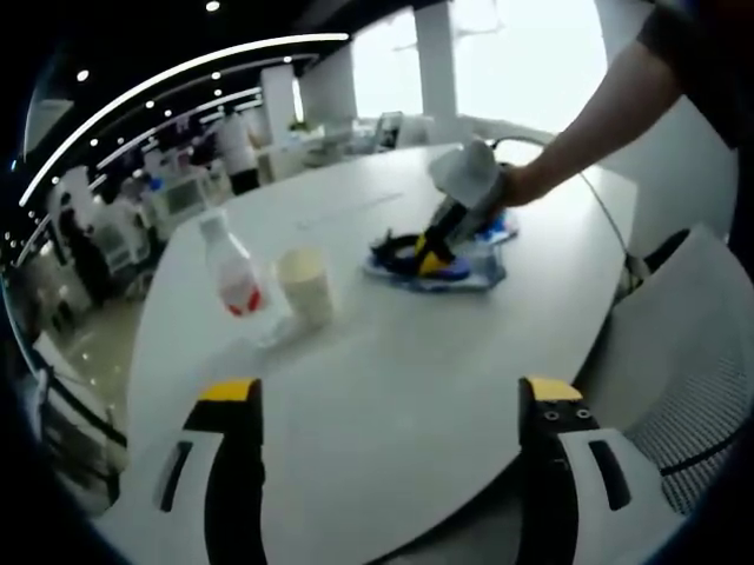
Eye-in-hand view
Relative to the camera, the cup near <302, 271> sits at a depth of 29.8 cm.
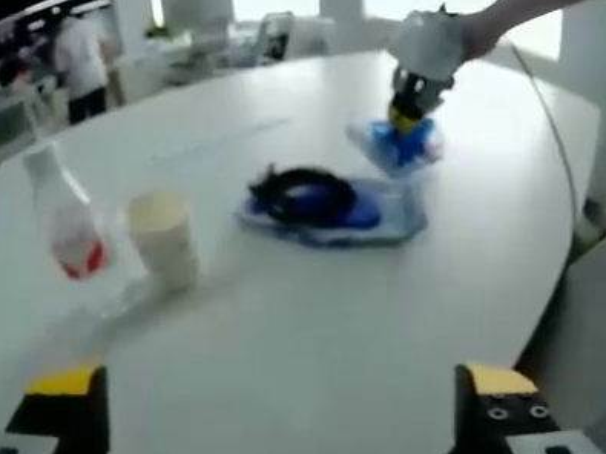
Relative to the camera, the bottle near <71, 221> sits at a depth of 21.4 cm.
